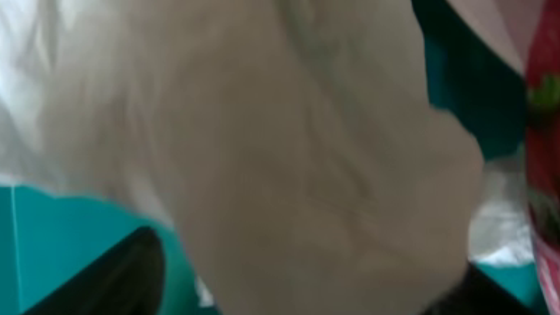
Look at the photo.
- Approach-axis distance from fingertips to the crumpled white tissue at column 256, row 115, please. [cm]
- 0.7 cm
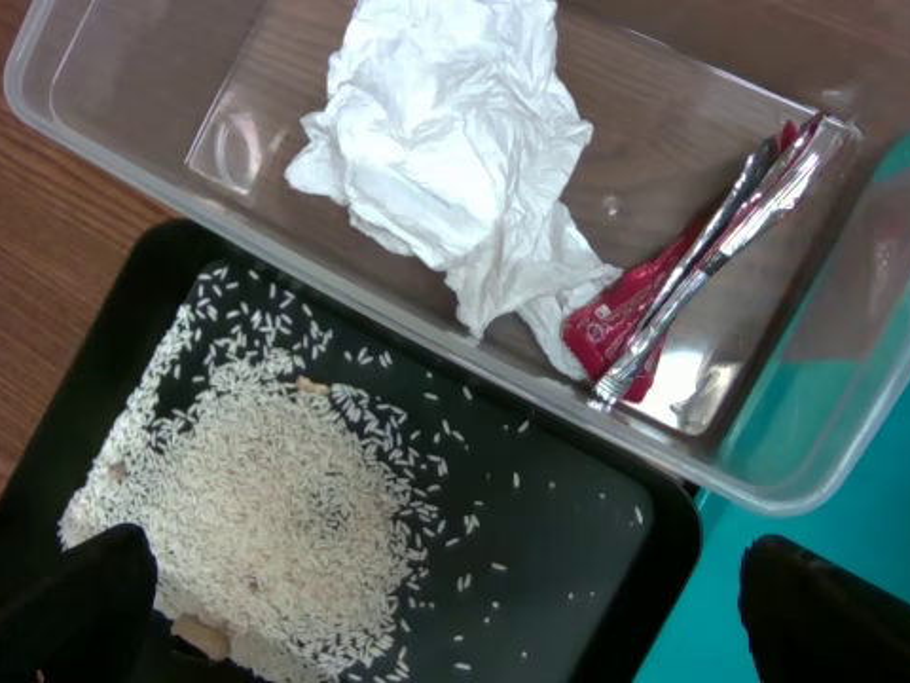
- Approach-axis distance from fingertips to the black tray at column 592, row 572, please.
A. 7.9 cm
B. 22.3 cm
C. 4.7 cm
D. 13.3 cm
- D
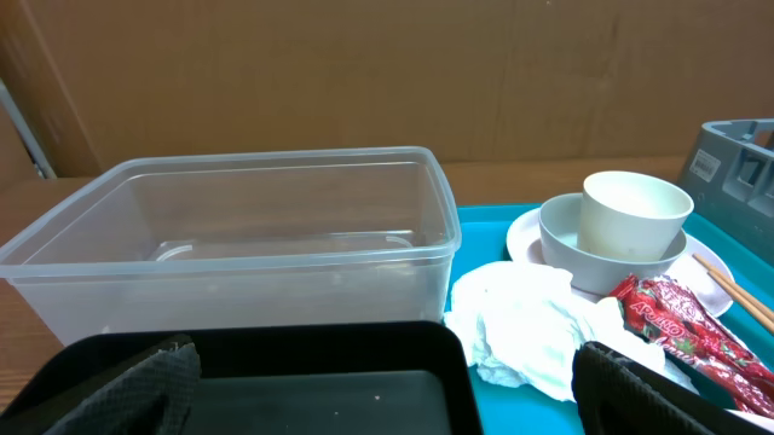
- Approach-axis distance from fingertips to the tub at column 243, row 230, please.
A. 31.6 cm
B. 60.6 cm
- A
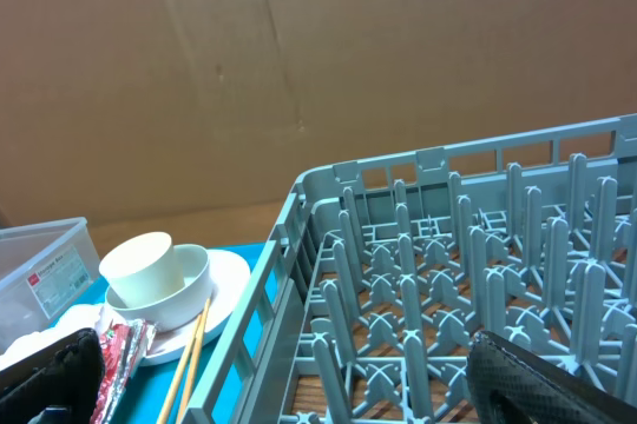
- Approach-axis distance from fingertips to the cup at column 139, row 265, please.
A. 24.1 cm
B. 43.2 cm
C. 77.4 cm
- A
